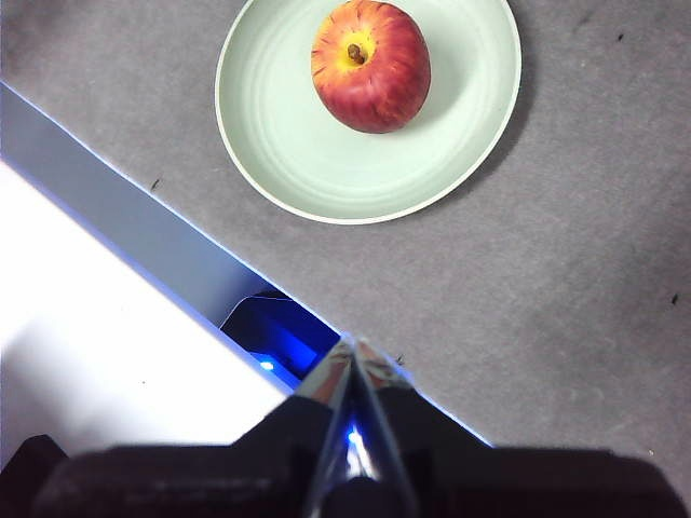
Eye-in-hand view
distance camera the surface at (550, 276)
approximately 296 millimetres
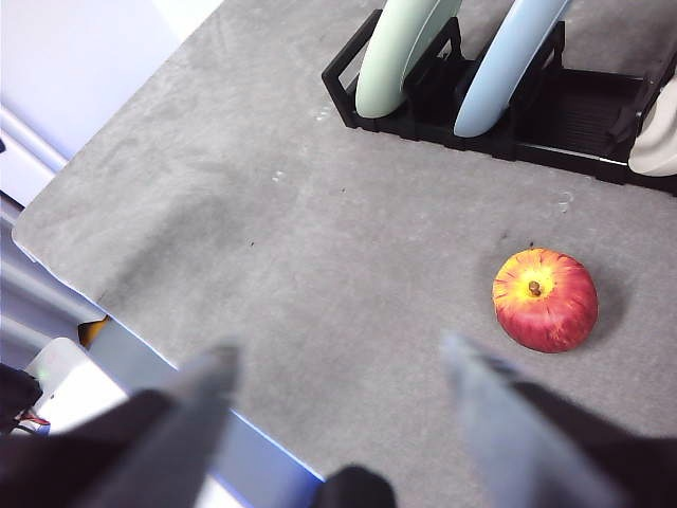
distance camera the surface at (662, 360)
approximately 334 millimetres
